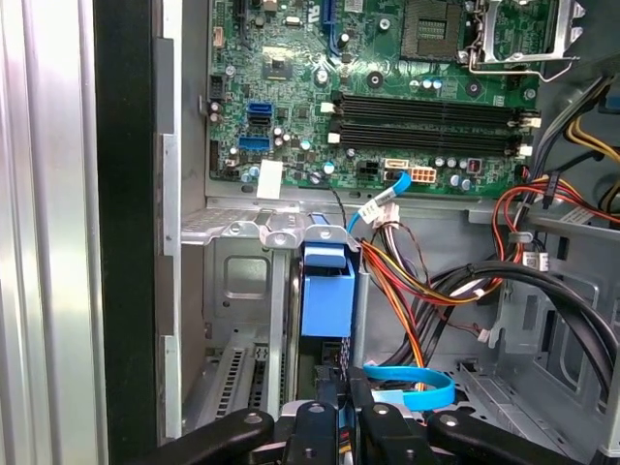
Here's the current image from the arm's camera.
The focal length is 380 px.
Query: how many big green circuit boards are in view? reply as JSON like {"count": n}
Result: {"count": 1}
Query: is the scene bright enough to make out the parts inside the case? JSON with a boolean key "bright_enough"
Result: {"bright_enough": true}
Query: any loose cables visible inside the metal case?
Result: Yes, there are loose cables inside the case.
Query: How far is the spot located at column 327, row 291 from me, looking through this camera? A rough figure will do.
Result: Around 6 inches
